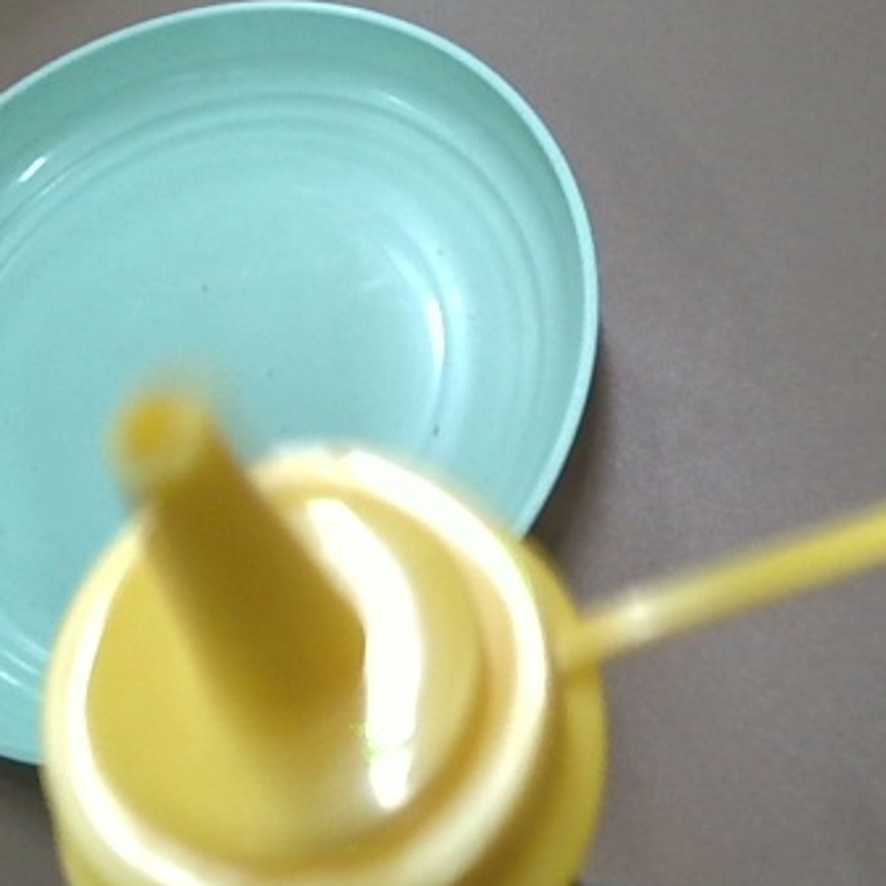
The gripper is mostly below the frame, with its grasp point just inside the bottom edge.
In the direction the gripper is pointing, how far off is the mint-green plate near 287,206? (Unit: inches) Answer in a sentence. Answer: Along the gripper's pointing direction, the mint-green plate near 287,206 lies ahead of the fingertips by 4.7 in.
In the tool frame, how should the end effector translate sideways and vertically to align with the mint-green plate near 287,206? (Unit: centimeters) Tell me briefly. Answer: It's 3.8 cm to the left and 11.8 cm up.
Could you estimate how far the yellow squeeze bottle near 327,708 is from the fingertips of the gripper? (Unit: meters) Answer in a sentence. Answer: The yellow squeeze bottle near 327,708 lies roughly 0.069 m from the fingertips.
